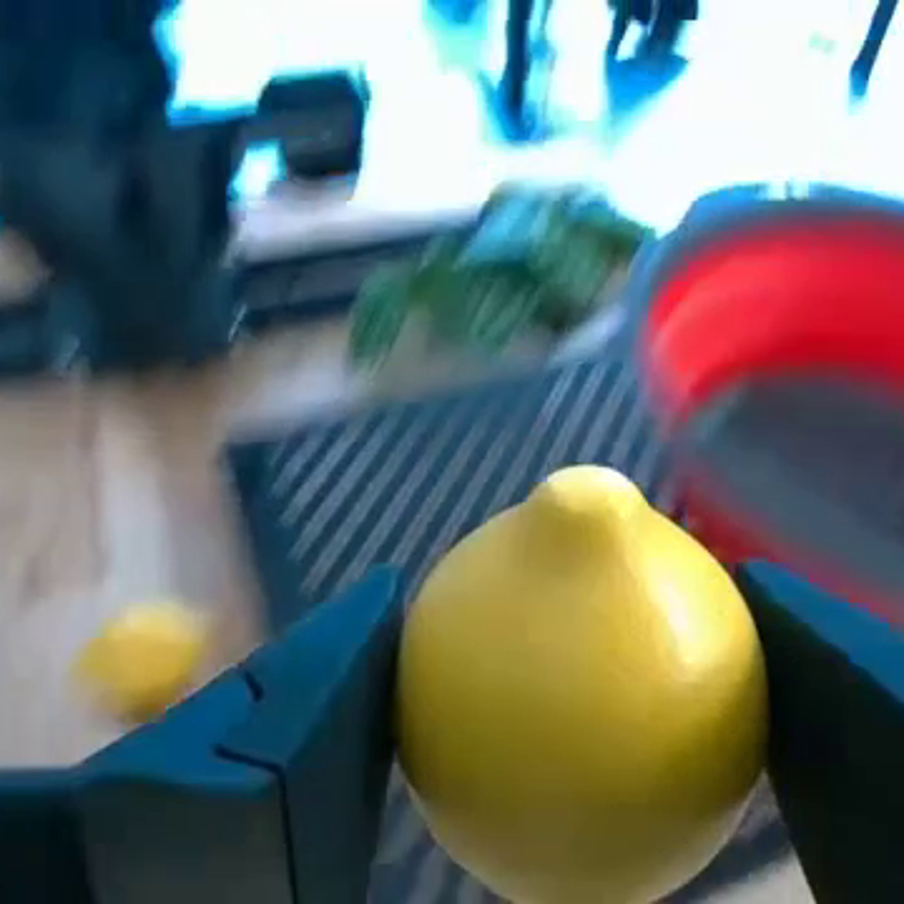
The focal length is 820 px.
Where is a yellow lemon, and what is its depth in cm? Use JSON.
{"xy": [139, 664], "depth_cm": 37.3}
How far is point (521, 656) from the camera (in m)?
0.08
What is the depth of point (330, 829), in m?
0.07
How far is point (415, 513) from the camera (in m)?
0.30
